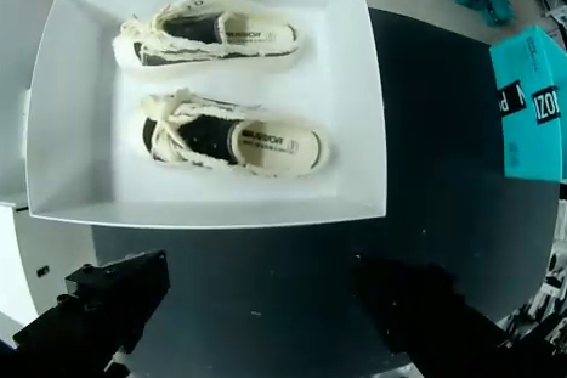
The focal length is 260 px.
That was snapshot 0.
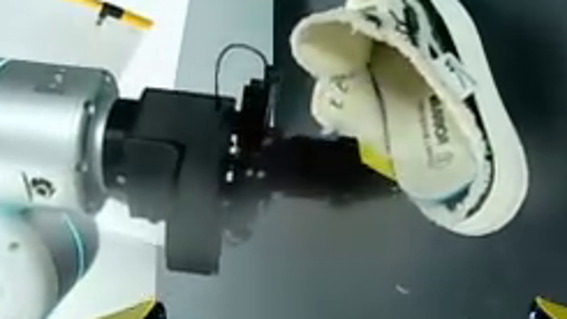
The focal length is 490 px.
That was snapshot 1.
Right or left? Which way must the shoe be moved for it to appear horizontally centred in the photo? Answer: left
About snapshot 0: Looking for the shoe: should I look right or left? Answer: left
